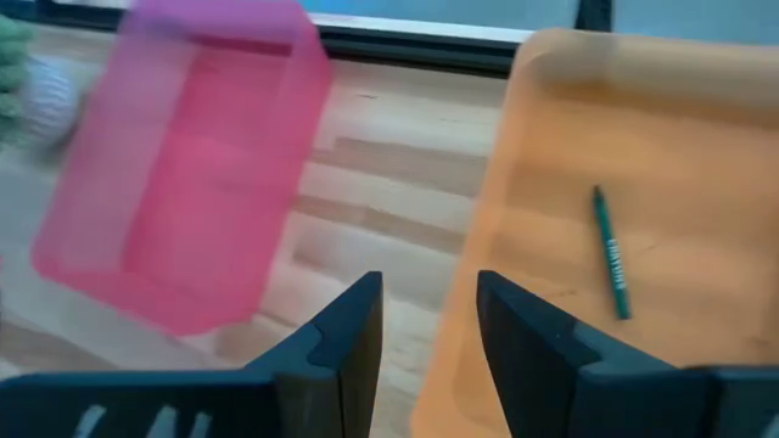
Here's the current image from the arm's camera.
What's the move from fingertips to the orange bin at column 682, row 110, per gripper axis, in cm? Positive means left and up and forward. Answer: -18, 3, 18
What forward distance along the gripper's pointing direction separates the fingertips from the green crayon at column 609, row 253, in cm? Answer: 14
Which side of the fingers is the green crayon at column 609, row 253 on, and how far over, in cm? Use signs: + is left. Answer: -13
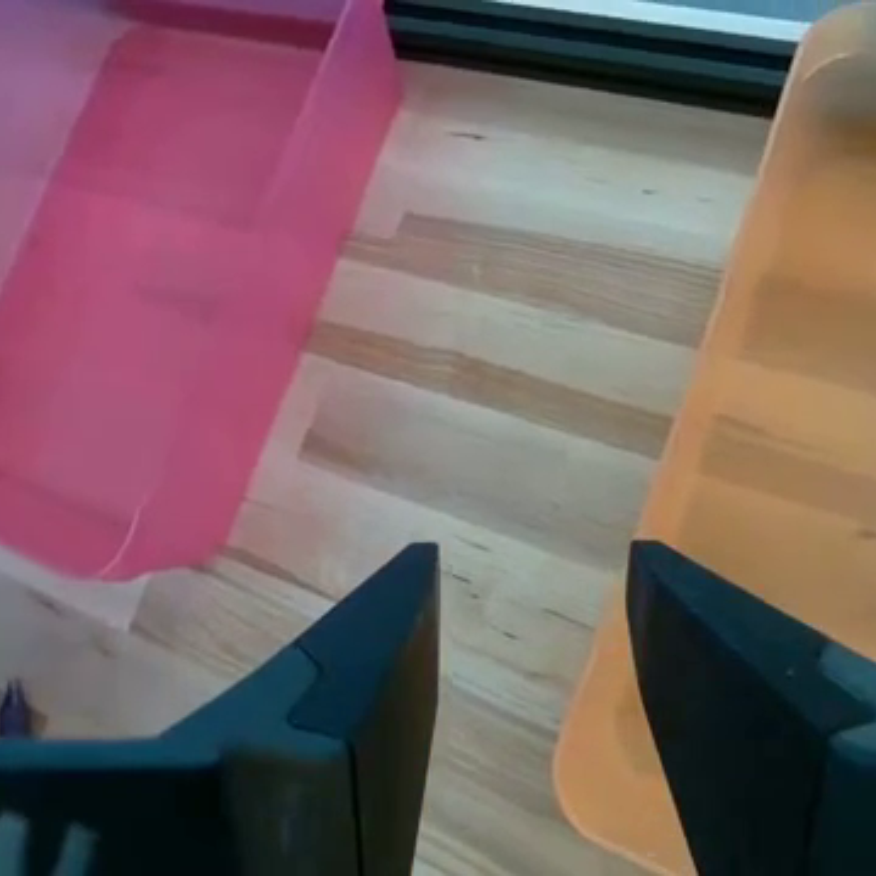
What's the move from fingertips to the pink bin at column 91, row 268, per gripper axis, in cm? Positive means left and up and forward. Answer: 19, 0, 28
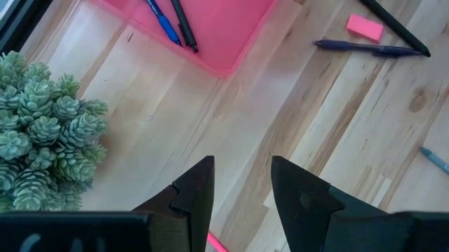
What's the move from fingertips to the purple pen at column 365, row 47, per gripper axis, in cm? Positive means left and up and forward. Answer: -17, 5, 22
